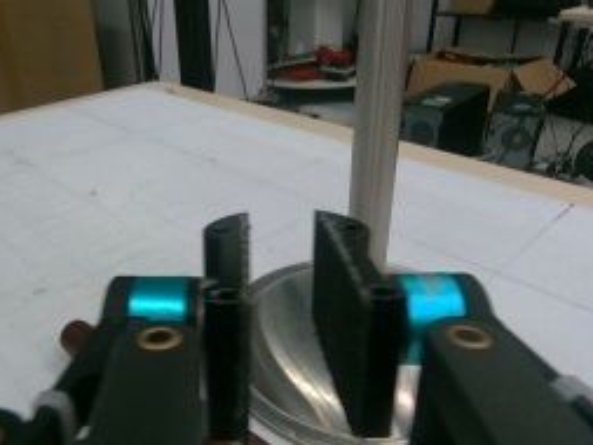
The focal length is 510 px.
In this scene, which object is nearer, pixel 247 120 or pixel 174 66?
pixel 247 120

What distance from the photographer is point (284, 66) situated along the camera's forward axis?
123.99 inches

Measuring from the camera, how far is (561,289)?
0.310 meters

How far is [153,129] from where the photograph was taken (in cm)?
58.1

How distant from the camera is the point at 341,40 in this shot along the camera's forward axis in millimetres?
3254

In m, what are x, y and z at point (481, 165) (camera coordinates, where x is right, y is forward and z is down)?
(0.163, 0.482, -0.051)

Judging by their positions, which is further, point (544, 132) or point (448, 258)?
point (544, 132)

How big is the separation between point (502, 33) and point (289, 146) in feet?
9.987

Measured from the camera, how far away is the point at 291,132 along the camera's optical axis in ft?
1.867

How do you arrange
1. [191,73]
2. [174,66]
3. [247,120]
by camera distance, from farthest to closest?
[174,66] > [191,73] > [247,120]

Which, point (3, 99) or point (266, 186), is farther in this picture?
point (3, 99)

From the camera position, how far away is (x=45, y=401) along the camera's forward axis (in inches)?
2.30

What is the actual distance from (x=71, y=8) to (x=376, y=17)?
2153 millimetres

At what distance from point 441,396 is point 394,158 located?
16.0 cm

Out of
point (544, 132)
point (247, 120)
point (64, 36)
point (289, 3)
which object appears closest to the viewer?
point (247, 120)

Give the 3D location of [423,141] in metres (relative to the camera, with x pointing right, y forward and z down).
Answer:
(0.416, 1.789, -0.270)

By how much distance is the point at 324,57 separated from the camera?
3094 mm

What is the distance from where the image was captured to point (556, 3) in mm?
2777

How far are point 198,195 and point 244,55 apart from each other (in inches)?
95.07

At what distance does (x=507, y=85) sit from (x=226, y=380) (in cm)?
263.6

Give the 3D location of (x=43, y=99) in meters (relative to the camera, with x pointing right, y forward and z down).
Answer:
(-1.043, 1.996, -0.510)

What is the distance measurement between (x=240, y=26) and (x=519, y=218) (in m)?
2.465

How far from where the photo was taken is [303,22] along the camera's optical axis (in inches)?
123.65
